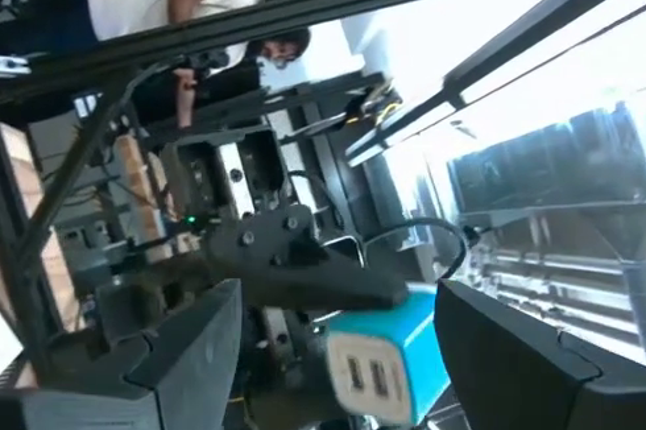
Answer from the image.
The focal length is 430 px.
The charger at <382, 348> lies to the gripper's right.
The camera sees the charger at <382, 348> at a depth of 12.2 centimetres.
